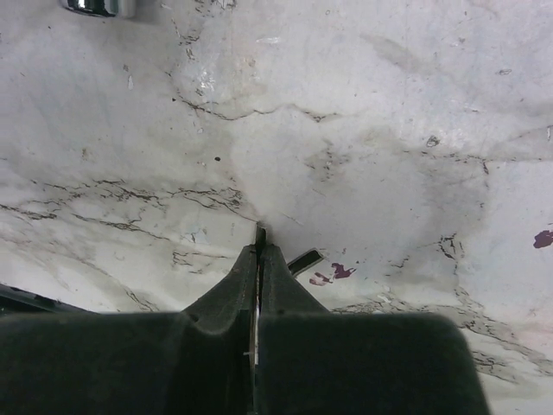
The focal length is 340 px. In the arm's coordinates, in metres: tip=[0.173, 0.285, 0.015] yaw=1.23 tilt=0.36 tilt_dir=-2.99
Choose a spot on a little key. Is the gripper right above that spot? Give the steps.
Little key: at (307, 260)
Spot straight below the gripper: (267, 249)
Gap right in the image ≈ 0.018 m
Gap up in the image ≈ -0.005 m
Image right, in the arm's axes = (cos(yaw), sin(yaw)) = (cos(1.23), sin(1.23)) = (0.334, 0.942)
Image up, in the arm's axes = (-sin(yaw), cos(yaw)) = (-0.942, 0.334)
Move = gap right × image right + gap up × image up = 0.018 × (0.334, 0.942) + (-0.005) × (-0.942, 0.334) = (0.011, 0.015) m
Goal = tip + move = (0.173, 0.285) + (0.011, 0.015) = (0.184, 0.300) m
Distance to move = √(0.011² + 0.015²) = 0.019 m
Lined up (within 0.02 m)? 0.019 < 0.02, so yes
